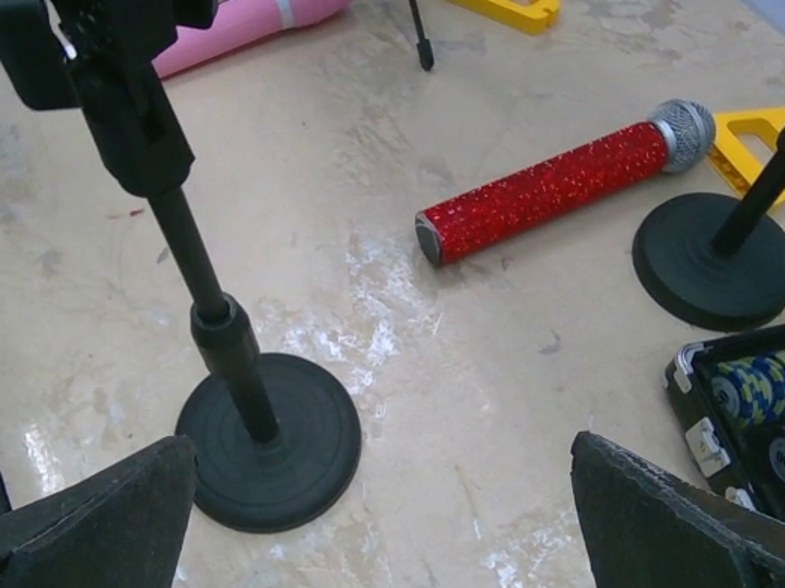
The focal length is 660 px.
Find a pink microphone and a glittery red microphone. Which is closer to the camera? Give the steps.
Pink microphone: pixel (194, 44), depth ≈ 51.8 cm
Glittery red microphone: pixel (483, 217), depth ≈ 43.0 cm
Comparison: 43.0 < 51.8
Closer: glittery red microphone
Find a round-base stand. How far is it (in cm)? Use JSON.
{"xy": [722, 292], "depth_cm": 42.6}
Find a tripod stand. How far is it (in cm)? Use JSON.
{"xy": [269, 421], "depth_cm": 35.8}
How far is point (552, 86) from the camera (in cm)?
53.6
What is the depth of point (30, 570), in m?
0.081
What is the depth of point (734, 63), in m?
0.552
